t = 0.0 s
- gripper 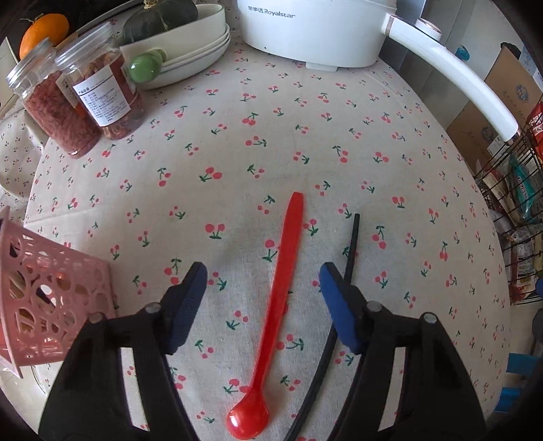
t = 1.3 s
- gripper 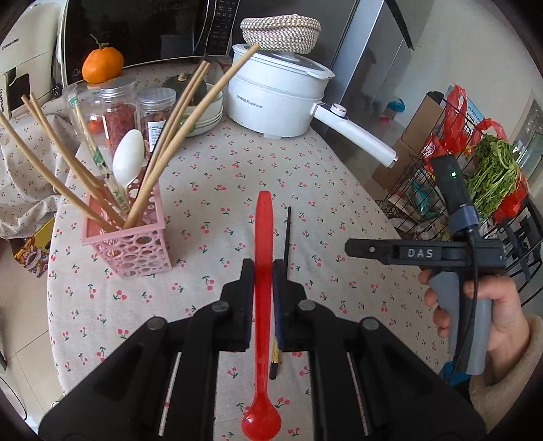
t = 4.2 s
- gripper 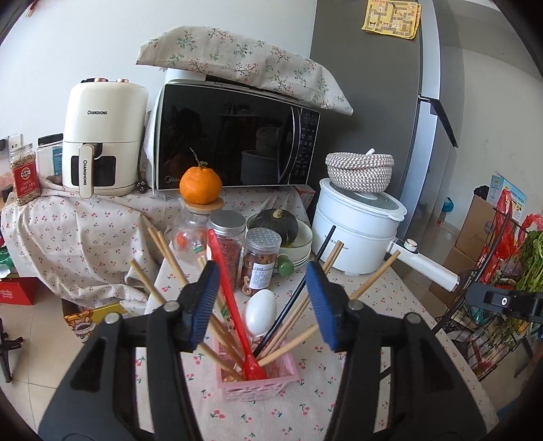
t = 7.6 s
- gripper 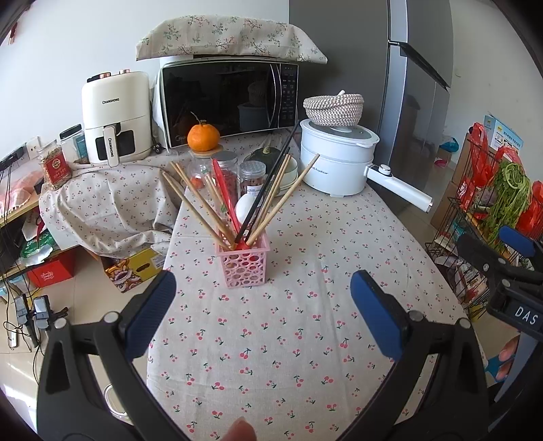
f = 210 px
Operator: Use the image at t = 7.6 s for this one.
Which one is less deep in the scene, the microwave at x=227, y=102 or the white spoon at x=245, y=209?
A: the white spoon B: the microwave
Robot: A
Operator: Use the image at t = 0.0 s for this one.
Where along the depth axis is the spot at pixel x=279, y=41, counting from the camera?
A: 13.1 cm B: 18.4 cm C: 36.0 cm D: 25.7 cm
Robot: B
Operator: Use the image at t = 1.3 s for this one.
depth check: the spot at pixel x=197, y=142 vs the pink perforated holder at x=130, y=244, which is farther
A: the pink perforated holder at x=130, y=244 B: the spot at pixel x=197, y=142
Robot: B
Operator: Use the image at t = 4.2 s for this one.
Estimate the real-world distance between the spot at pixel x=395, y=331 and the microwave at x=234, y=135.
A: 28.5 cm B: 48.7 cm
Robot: B
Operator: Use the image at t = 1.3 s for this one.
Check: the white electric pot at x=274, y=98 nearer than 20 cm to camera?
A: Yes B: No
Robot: B
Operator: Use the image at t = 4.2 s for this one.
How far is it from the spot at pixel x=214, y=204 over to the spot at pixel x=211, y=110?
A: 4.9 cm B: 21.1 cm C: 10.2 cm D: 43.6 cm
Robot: B
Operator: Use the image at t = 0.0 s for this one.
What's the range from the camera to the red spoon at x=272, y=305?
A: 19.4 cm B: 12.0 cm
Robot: B
